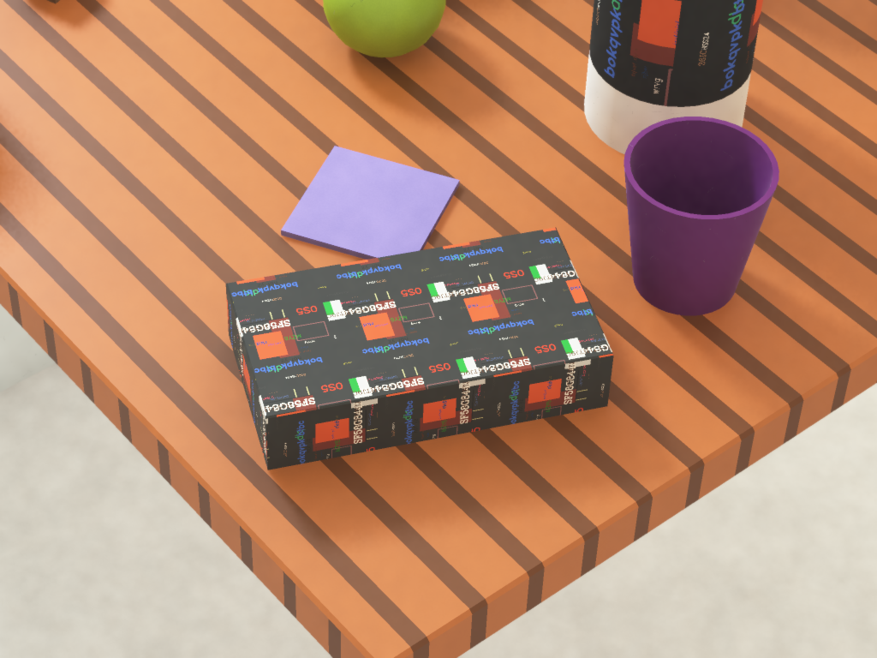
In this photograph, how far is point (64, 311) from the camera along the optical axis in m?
1.105

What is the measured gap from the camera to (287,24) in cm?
127.0

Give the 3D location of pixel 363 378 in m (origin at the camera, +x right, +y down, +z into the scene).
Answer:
(-0.035, 0.023, 1.027)

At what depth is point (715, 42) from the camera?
3.737ft

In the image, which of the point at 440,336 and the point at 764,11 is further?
the point at 764,11

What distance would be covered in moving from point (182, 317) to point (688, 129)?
26.9 cm

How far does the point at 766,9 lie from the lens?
1292 mm

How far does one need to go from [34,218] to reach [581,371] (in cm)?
30.7

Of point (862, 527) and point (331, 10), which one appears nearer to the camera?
point (331, 10)

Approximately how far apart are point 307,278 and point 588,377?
0.144m

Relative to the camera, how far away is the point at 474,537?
3.317 ft

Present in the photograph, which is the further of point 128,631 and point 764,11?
point 128,631

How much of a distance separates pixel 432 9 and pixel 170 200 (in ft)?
0.601

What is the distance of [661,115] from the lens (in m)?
1.171

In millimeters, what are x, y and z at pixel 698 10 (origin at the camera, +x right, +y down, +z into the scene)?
(131, -161, 1121)

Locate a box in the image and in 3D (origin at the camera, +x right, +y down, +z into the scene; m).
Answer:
(416, 347), at (-0.010, 0.009, 1.042)

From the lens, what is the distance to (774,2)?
4.257 feet

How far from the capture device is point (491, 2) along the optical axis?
1.290m
